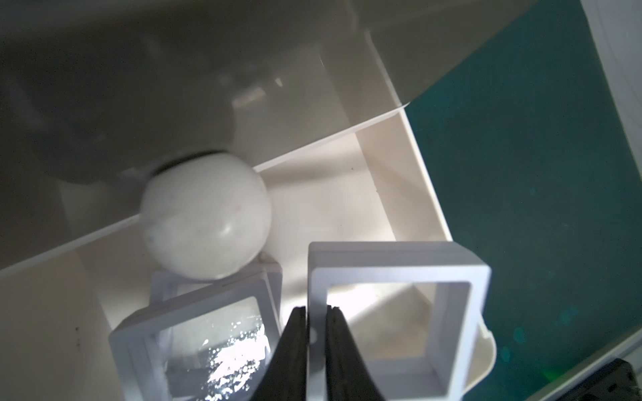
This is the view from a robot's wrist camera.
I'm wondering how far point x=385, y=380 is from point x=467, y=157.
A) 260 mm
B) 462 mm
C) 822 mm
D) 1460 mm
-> A
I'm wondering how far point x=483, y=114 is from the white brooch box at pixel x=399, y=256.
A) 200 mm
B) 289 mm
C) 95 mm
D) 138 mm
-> B
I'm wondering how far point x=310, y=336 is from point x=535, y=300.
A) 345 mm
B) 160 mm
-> A
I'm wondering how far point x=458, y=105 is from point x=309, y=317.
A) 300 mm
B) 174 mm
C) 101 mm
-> A
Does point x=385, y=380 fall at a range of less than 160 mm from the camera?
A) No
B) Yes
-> B
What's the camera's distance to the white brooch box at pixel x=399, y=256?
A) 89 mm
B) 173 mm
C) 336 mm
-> A
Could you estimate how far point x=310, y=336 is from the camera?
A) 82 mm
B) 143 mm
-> A
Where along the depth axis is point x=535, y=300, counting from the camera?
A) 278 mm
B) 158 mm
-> A
